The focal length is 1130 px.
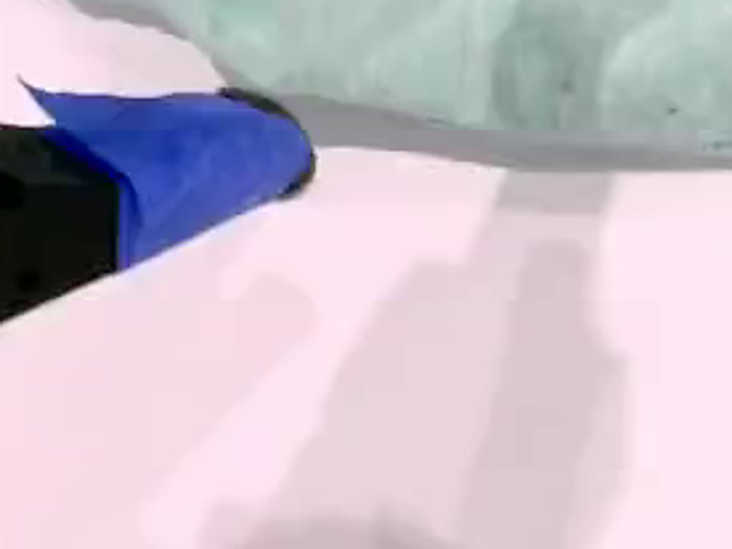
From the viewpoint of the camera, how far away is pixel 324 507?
16.2 cm

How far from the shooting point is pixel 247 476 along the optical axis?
0.561 ft

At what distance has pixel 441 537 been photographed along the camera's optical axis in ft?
0.491

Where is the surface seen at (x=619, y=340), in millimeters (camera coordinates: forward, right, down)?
(139, 31, 9)

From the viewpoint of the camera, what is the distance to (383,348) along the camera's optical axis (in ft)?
0.525

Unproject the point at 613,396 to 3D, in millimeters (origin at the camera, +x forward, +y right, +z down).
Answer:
(138, 30, 16)

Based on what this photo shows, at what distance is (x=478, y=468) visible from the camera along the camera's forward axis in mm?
148

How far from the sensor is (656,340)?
0.445 ft

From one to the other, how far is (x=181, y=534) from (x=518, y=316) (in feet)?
0.218

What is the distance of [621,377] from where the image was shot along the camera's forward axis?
13.8cm

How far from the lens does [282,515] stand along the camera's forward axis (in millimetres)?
166

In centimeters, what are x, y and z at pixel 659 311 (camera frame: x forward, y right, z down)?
(13.6, 3.5, 0.5)

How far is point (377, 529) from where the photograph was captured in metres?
0.156
